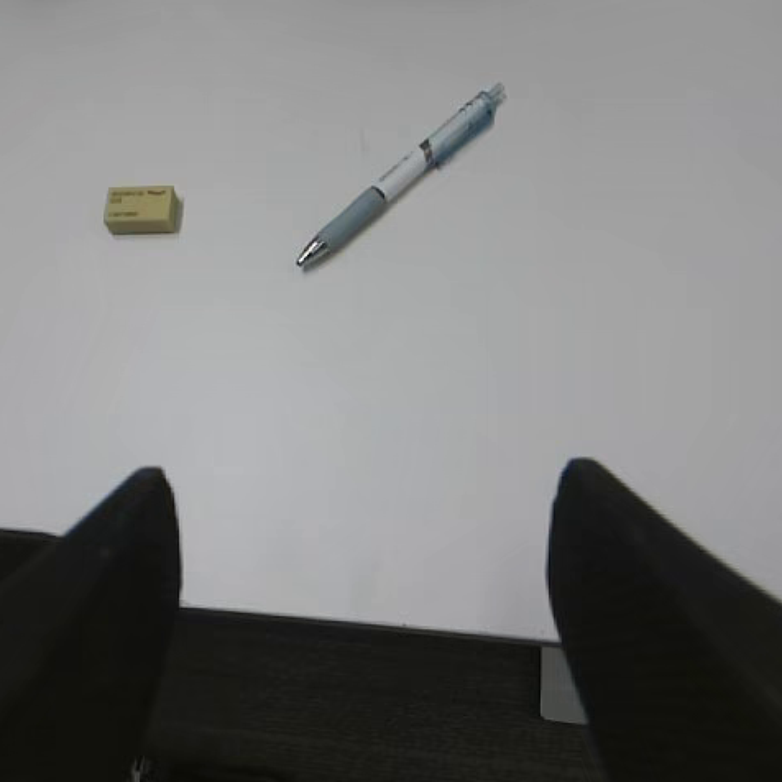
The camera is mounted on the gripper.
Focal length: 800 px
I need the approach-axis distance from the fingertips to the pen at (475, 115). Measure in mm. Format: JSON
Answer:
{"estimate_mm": 317}
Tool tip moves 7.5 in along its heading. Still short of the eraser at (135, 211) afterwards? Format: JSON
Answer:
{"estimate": true}
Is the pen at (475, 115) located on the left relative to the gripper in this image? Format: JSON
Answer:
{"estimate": false}
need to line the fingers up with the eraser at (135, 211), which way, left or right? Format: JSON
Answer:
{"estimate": "left"}
